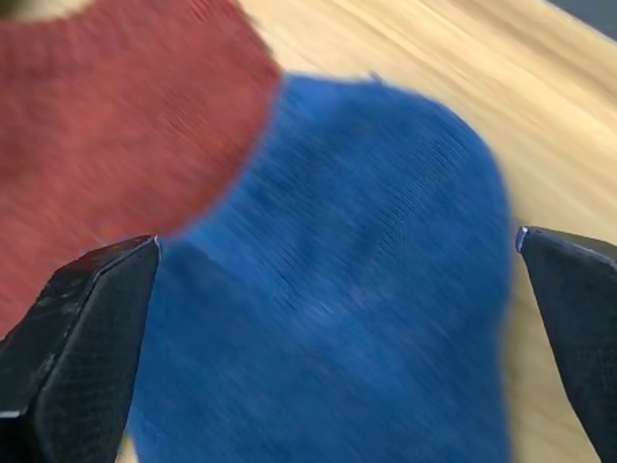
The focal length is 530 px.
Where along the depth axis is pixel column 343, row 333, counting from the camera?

approximately 116mm

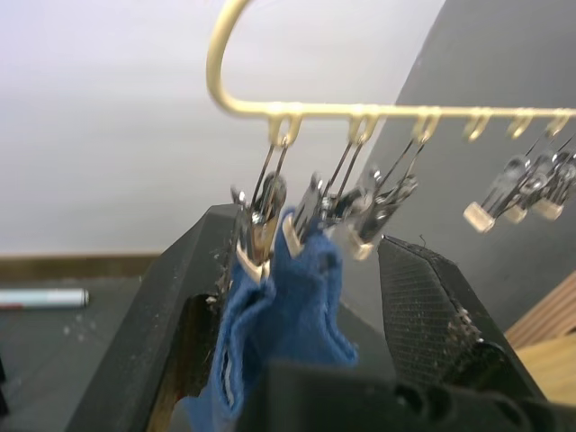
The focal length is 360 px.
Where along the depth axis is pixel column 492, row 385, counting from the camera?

approximately 63mm

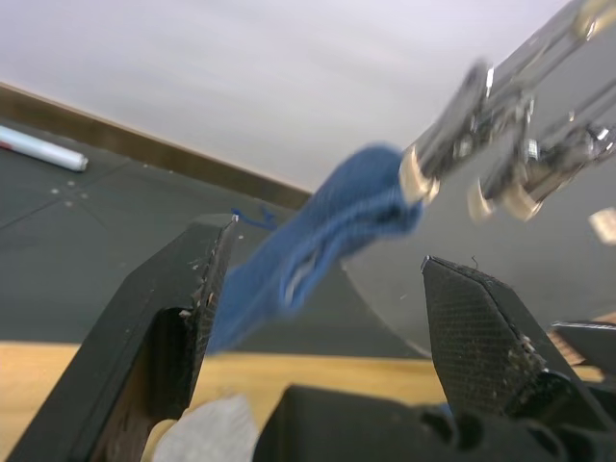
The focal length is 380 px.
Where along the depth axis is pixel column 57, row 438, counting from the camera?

approximately 54mm

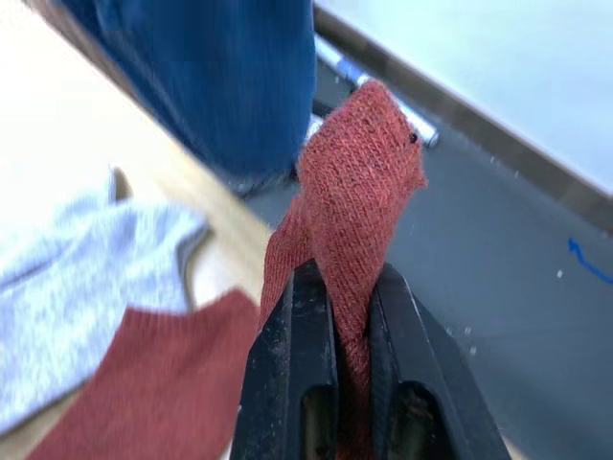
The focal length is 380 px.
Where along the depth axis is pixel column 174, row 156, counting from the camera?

approximately 262mm

